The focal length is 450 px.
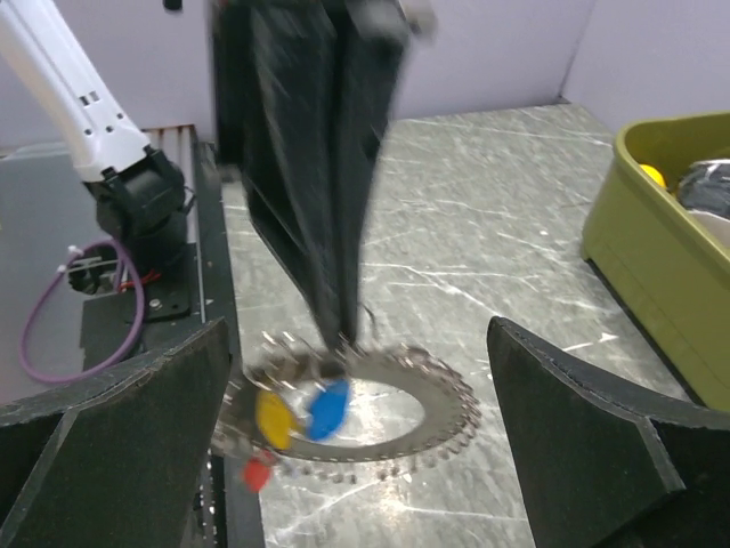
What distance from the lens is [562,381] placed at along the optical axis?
0.299 feet

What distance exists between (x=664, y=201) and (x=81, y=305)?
63.7cm

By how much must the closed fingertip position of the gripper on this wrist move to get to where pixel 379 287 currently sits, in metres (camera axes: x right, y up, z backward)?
(0.012, 0.000, -0.410)

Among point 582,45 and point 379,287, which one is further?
point 582,45

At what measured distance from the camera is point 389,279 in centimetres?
56.8

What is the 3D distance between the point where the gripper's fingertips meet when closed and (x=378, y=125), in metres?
0.073

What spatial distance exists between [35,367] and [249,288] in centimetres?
22.9

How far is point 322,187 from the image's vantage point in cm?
16.2

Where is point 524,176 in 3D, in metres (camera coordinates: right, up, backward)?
(0.245, 0.155, -0.728)

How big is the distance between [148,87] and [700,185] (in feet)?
2.471

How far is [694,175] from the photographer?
1.591 ft

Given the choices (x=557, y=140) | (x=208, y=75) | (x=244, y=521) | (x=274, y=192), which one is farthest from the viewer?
(x=557, y=140)

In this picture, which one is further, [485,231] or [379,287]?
[485,231]

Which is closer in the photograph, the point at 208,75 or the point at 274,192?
the point at 274,192

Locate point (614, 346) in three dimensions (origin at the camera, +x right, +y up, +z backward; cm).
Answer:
(28.3, -8.7, -52.3)

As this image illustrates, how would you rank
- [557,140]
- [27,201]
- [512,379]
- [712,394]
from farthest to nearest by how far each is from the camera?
1. [557,140]
2. [27,201]
3. [712,394]
4. [512,379]

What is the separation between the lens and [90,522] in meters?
0.078

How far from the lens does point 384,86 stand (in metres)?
0.155

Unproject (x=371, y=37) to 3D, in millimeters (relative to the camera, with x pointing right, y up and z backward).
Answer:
(-1, 75, -143)

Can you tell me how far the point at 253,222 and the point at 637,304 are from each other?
1.611ft

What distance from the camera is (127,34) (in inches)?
24.59

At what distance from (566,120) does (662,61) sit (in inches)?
7.00

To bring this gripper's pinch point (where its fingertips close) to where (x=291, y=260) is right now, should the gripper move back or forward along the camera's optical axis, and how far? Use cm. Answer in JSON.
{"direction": "forward", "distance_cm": 4.4}

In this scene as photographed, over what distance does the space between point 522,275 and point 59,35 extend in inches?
21.72

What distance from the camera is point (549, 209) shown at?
679 millimetres

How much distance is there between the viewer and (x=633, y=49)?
754mm

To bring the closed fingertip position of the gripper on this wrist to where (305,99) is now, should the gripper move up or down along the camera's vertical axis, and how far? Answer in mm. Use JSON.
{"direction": "up", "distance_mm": 76}
